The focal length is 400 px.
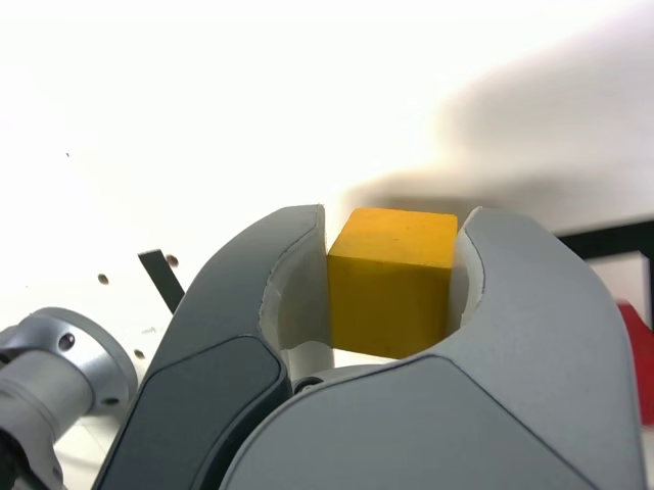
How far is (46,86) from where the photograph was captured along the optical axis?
22.0 centimetres

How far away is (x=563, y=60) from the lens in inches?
6.05

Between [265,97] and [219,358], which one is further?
[265,97]

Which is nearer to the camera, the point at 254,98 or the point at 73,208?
the point at 254,98

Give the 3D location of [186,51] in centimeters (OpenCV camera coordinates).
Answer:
(-6.6, -9.4, 19.1)

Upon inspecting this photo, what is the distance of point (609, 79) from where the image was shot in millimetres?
153

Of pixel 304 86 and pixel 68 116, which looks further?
pixel 68 116

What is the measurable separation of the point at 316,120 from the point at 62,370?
0.259 metres

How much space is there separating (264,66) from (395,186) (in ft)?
0.274

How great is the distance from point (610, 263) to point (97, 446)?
45.1 centimetres

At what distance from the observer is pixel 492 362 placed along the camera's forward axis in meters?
0.061

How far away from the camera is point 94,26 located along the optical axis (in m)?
0.197

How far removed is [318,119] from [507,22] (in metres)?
0.086

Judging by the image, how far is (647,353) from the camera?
16.5cm

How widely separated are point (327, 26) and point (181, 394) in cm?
16.0

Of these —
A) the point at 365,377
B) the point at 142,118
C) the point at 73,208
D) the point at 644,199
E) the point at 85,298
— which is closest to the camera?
the point at 365,377

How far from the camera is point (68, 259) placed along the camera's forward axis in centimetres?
27.8

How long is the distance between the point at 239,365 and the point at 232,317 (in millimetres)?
12

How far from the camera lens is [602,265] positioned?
18.5 centimetres

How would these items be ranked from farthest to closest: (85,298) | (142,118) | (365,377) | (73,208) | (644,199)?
(85,298)
(73,208)
(142,118)
(644,199)
(365,377)

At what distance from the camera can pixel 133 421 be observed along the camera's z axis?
63mm

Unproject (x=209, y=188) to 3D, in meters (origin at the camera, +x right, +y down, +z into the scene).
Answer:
(-0.063, -0.032, 0.221)

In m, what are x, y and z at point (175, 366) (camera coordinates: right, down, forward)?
(-0.027, 0.022, 0.071)
